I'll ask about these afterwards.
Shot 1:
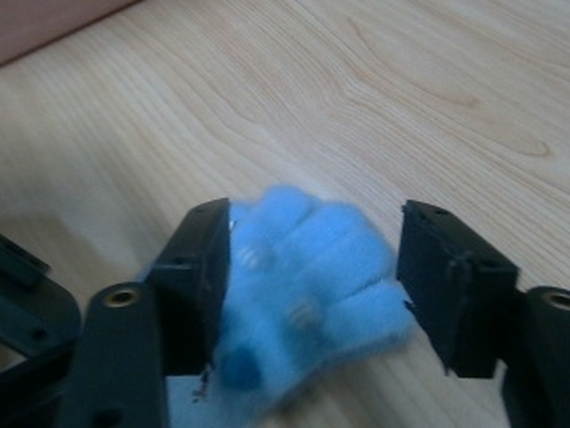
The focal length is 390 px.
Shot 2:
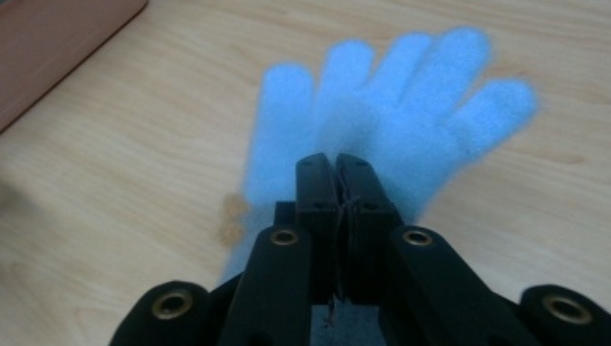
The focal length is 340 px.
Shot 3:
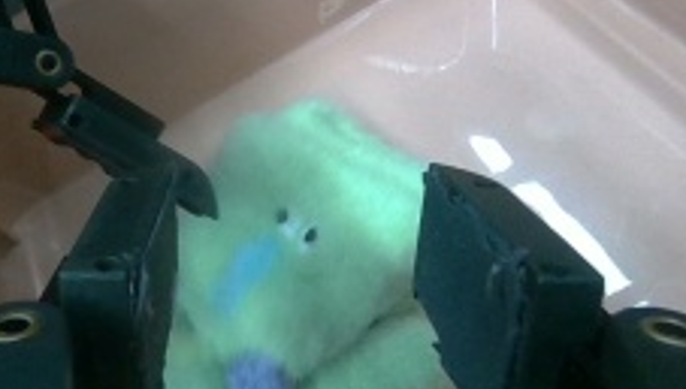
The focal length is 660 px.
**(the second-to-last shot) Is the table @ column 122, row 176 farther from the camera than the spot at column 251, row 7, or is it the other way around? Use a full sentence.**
Ranking the table @ column 122, row 176 and the spot at column 251, row 7 by depth, the farther comes out as the spot at column 251, row 7.

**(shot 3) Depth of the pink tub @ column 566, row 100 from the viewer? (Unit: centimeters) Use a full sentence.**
The range from the camera to the pink tub @ column 566, row 100 is 23.5 centimetres.

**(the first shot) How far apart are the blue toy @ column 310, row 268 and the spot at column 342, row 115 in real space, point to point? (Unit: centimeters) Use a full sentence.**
Taking depth into account, the blue toy @ column 310, row 268 and the spot at column 342, row 115 are 9.5 centimetres apart.

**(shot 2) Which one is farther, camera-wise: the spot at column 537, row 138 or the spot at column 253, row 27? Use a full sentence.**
Measured from the camera, the farther of the spot at column 537, row 138 and the spot at column 253, row 27 is the spot at column 253, row 27.

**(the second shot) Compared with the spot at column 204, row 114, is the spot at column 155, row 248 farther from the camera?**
No.

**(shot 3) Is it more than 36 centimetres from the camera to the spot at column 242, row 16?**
No.

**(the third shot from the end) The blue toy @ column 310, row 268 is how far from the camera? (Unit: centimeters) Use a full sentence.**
Seen from the camera, the blue toy @ column 310, row 268 lies at a depth of 14.6 centimetres.

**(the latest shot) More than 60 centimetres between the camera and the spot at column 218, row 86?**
No.

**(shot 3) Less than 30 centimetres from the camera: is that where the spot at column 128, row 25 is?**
Yes.

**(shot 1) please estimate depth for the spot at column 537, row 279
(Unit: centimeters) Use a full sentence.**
The distance from the camera to the spot at column 537, row 279 is 15.4 centimetres.

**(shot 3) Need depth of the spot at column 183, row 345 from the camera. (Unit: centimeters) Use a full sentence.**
The spot at column 183, row 345 is at a depth of 16.8 centimetres.

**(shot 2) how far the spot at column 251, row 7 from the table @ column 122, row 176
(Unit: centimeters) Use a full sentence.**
The spot at column 251, row 7 and the table @ column 122, row 176 sit about 19.8 centimetres from each other.

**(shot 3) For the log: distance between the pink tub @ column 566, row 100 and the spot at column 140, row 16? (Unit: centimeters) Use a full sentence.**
The distance of the pink tub @ column 566, row 100 from the spot at column 140, row 16 is about 14.6 centimetres.

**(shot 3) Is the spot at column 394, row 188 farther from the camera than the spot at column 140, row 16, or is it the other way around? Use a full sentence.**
Of the pair the spot at column 394, row 188 and the spot at column 140, row 16, the one farther out is the spot at column 140, row 16.

